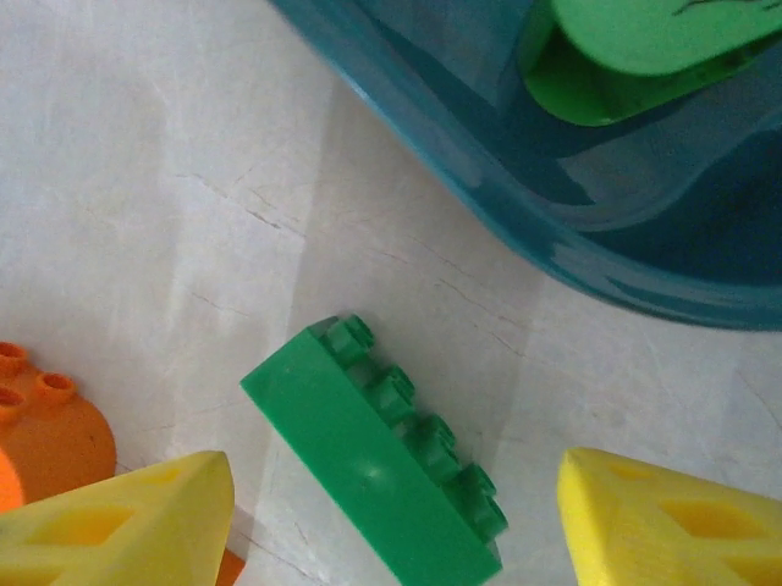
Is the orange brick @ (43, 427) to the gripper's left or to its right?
Should be left.
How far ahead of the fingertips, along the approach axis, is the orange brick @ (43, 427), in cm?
Approx. 2cm.
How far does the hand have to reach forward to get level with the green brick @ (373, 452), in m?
0.01m from the fingertips.
